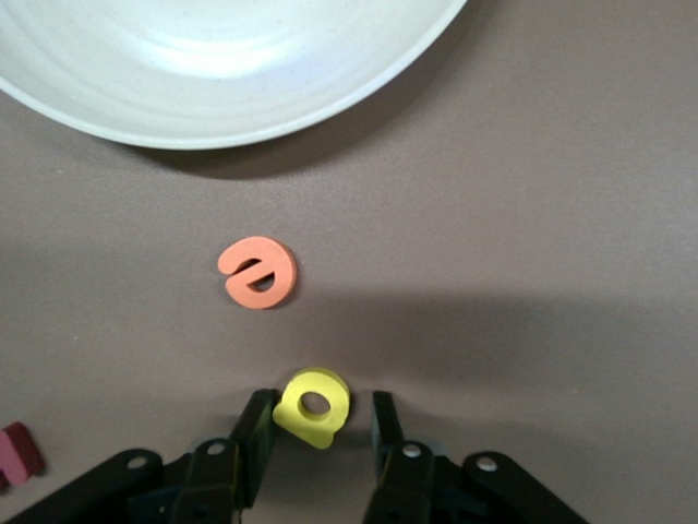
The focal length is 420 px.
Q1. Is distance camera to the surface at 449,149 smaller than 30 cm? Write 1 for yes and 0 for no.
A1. 1

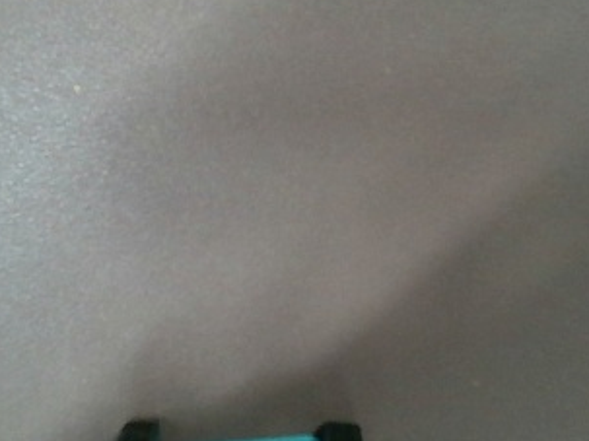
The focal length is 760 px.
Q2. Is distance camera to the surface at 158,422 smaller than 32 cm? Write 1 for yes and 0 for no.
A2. 1

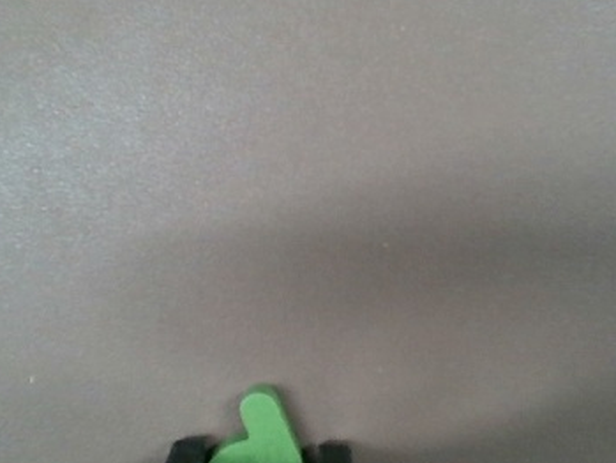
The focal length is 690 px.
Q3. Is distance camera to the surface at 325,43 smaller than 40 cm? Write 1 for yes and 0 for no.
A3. 1

